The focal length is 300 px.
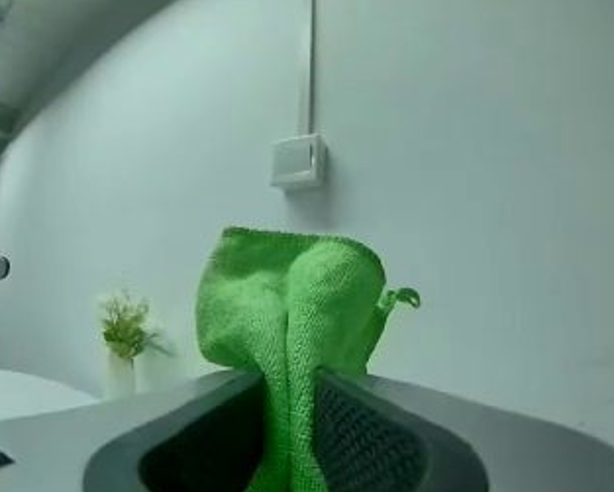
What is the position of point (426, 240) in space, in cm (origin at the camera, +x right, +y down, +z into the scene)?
(17.8, -0.8, 42.5)

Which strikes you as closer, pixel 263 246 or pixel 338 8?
pixel 263 246

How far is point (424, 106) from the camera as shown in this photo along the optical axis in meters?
0.446

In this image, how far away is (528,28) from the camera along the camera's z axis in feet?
1.223

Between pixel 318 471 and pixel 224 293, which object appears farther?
pixel 224 293

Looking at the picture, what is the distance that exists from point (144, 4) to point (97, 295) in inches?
50.46

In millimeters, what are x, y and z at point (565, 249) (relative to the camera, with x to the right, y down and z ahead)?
(356, 10, 337)

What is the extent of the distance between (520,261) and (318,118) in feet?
1.357

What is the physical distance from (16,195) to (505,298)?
2.466 metres

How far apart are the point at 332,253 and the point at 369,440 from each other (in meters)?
0.074

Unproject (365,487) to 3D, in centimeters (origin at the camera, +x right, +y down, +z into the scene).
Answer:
(1.8, 7.1, 7.4)

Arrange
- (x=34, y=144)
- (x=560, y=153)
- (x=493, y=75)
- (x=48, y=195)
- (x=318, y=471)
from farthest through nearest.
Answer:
(x=34, y=144), (x=48, y=195), (x=493, y=75), (x=560, y=153), (x=318, y=471)

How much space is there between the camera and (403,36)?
1.552 feet

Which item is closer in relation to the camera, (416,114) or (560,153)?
(560,153)

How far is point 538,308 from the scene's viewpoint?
1.134ft

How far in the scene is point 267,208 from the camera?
0.554 meters

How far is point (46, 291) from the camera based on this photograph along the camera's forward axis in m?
0.985

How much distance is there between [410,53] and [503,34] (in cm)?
17.0

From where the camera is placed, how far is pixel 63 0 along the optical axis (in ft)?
3.516

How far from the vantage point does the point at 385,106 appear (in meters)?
0.475

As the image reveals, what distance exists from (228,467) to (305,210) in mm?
458

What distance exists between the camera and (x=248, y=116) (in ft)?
1.996

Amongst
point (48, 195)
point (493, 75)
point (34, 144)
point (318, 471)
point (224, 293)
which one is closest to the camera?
point (318, 471)
